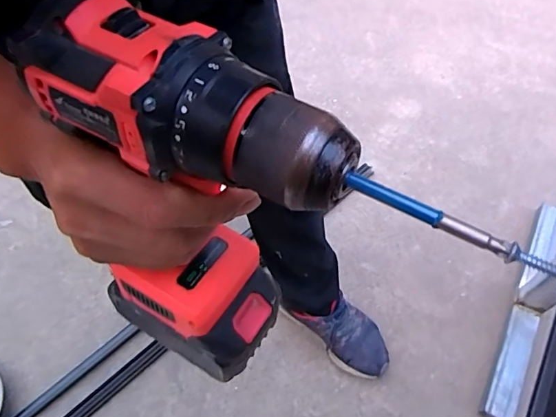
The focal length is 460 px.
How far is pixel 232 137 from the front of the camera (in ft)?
0.549

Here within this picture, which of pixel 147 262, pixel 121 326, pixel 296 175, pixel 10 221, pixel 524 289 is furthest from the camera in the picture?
pixel 10 221

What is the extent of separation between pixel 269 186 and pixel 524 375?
0.922 metres

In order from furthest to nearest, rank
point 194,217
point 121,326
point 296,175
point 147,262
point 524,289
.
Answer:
point 121,326 > point 524,289 > point 147,262 > point 194,217 > point 296,175

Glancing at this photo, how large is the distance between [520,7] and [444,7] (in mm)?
225

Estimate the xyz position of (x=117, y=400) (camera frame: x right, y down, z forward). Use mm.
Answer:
(-323, 386, 950)

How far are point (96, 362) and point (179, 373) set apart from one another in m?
0.184

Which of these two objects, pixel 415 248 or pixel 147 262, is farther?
pixel 415 248

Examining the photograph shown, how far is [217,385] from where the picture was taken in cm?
95.0

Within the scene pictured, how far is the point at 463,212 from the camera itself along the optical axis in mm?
1101

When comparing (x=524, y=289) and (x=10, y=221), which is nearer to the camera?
(x=524, y=289)

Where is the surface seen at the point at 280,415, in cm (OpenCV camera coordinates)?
(0.6, 40.7, 91.3)

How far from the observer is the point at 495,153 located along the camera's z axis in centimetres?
116.0

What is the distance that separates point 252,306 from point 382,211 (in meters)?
0.845

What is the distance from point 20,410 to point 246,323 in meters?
0.861

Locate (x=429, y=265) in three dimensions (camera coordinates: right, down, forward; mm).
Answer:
(349, 130, 1044)

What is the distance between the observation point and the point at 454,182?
1.141 metres

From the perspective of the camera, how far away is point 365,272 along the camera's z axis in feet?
3.422

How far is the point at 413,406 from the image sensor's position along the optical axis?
35.33 inches

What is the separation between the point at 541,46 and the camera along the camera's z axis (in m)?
1.286

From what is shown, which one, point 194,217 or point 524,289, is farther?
point 524,289

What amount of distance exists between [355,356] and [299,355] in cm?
12.4

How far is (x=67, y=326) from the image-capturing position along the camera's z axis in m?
1.027
